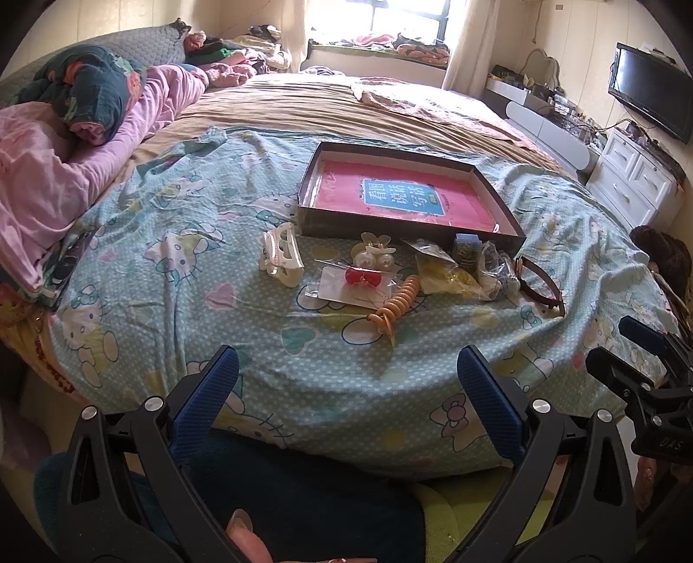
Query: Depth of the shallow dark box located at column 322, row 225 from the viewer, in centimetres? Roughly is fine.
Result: 30cm
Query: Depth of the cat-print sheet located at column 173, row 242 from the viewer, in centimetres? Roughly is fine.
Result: 28cm
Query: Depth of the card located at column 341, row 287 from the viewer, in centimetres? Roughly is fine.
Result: 25cm
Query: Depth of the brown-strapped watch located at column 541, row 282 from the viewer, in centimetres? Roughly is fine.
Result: 30cm
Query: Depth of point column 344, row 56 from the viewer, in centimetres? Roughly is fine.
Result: 209cm
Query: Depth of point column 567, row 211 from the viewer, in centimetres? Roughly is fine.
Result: 45cm
